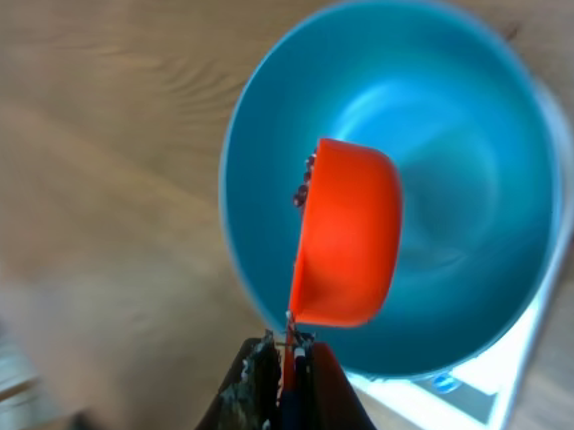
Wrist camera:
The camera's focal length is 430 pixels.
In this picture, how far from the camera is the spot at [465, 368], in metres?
0.243 metres
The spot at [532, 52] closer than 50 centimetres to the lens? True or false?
True
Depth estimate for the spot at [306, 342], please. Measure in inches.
3.6 inches
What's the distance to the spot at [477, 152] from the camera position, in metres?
0.215 metres
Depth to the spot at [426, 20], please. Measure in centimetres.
17.1 centimetres
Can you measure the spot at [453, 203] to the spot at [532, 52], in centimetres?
9.4 centimetres
